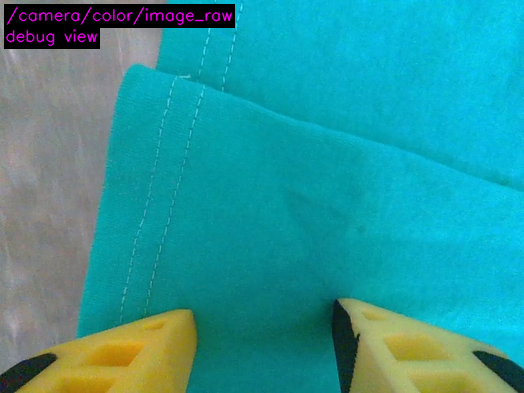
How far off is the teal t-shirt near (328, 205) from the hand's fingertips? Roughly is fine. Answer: 37 mm
